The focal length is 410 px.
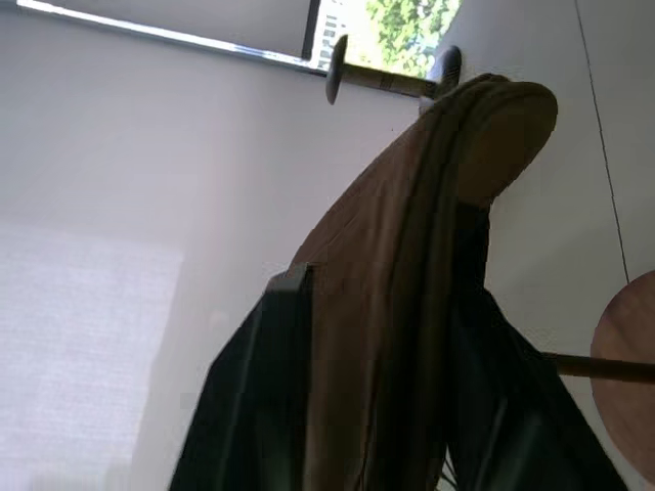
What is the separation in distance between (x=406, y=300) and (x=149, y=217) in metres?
0.71

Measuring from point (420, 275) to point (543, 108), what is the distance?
5.4cm

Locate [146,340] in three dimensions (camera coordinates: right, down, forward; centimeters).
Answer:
(-29.5, 15.3, 65.8)

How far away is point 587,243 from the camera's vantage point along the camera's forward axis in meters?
0.34

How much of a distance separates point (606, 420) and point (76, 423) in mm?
694

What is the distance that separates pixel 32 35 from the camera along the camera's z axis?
76.3 centimetres

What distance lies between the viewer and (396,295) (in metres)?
0.07

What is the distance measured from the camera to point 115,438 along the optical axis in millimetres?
622

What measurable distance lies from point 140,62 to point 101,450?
0.70m

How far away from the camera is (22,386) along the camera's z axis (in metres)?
0.62

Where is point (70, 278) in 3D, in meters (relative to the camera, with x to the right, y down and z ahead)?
(-0.425, 0.052, 0.662)

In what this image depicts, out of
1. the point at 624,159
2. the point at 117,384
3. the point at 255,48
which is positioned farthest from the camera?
the point at 255,48

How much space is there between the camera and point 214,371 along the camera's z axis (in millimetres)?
69

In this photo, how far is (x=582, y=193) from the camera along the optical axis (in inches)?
14.08

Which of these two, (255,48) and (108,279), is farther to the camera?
(255,48)

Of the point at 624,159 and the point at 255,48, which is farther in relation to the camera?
the point at 255,48

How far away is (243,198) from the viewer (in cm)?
74.1

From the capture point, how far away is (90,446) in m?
0.61

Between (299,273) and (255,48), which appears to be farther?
(255,48)

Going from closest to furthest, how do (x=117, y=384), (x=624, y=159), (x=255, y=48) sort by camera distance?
1. (x=624, y=159)
2. (x=117, y=384)
3. (x=255, y=48)

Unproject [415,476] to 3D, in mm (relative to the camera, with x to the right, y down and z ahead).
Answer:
(16, 41, 70)

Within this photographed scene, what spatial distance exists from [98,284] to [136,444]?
26.4 cm

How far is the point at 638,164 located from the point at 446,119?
313 millimetres
